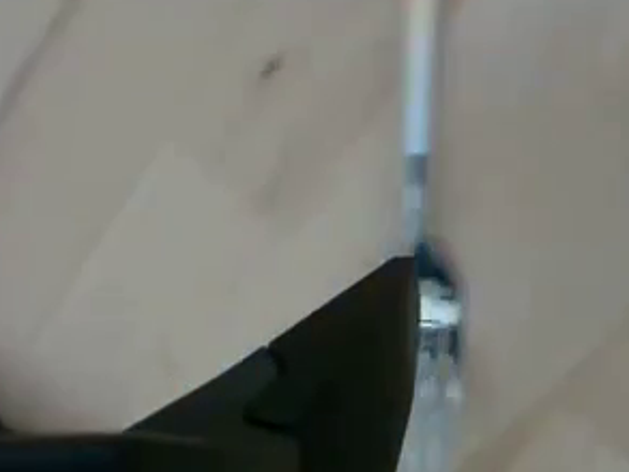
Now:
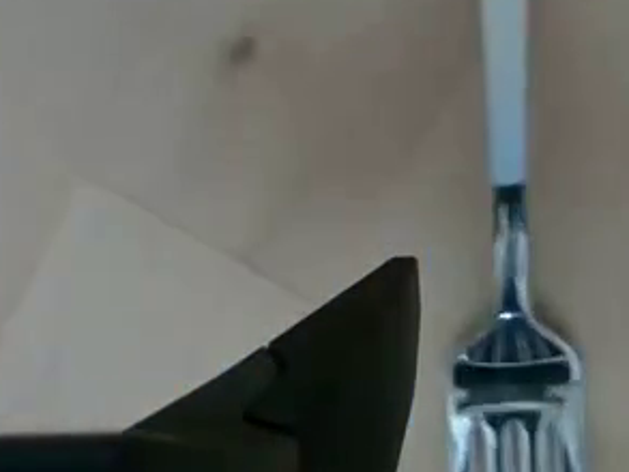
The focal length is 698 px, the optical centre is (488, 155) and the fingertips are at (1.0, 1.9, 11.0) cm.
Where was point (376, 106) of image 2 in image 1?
[343, 104]
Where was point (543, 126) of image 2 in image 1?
[440, 120]
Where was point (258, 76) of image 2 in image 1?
[278, 85]
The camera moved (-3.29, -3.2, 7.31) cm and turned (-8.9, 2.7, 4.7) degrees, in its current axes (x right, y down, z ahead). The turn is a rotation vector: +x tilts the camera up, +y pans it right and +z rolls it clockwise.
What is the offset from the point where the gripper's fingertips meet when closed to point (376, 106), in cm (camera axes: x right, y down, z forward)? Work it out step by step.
In image 1: (343, 104)
Lens distortion: small
Corrected for the turn = (343, 104) rotated by (8.9, -2.7, -4.7) degrees = (296, 6)
Shift in y = 6 - 106 = -100 px
Pixels from centre = 6 - 155 = -149 px
Depth = (focal length * move down - pixels from centre * move ahead) / shift = (698 * (-3.2) - (-149) * 7.31) / (-100) = (-2233.6 - (-1089.19)) / (-100) = -1144.41 / (-100) = 11.4 cm
Right of the camera = (x - centre x) * depth / focal length = (376 - 488) * 11.4 / 698 = -1.8 cm
Down from the camera = (y - centre y) * depth / focal length = (106 - 155) * 11.4 / 698 = -0.8 cm
From the fingertips = (right, down, depth) - fingertips = (-1.8, -0.8, 11.4) - (1.0, 1.9, 11.0) = (-2.8, -2.7, 0.4) cm
Is that point where the fingertips would close? no
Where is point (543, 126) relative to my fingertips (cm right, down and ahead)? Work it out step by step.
In image 1: (440, 120)
Lens distortion: small
Corrected for the turn = (440, 120) rotated by (8.9, -2.7, -4.7) degrees = (398, 15)
Shift in x = 398 - 543 = -145 px
Pixels from centre = 398 - 488 = -90 px
Depth = (focal length * move right - pixels from centre * move ahead) / shift = (698 * (-3.29) - (-90) * 7.31) / (-145) = (-2296.42 - (-657.9)) / (-145) = -1638.52 / (-145) = 11.3 cm
Right of the camera = (x - centre x) * depth / focal length = (543 - 488) * 11.3 / 698 = 0.9 cm
Down from the camera = (y - centre y) * depth / focal length = (126 - 155) * 11.3 / 698 = -0.5 cm
From the fingertips = (right, down, depth) - fingertips = (0.9, -0.5, 11.3) - (1.0, 1.9, 11.0) = (-0.1, -2.4, 0.3) cm
Is that point where the fingertips would close? no
